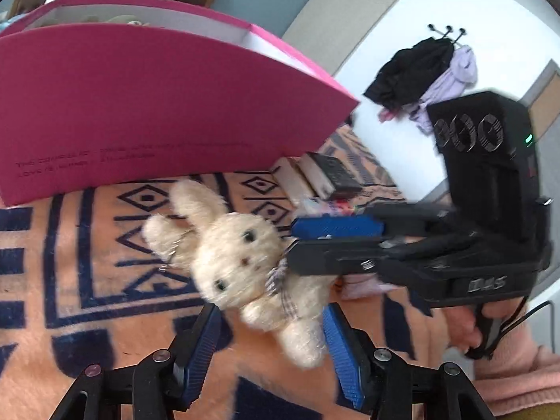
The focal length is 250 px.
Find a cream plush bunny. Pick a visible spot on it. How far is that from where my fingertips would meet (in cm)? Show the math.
Where the fingertips would meet: at (272, 310), depth: about 13.1 cm
Cream plush bunny: at (230, 254), depth: about 11.1 cm
Ahead = object depth - fingertip depth = 11.1 - 13.1 = -2.0 cm
Right of the fingertips: about -1.9 cm
Down from the fingertips: about -3.1 cm
Straight-line distance = sqrt(ahead^2 + right^2 + down^2) = sqrt((-2.0)^2 + (-1.9)^2 + (-3.1)^2) = 4.1 cm
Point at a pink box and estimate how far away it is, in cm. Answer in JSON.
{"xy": [195, 90], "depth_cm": 11.5}
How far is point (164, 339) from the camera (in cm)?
10.7
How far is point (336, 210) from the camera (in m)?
0.212
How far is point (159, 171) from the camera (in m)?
0.156
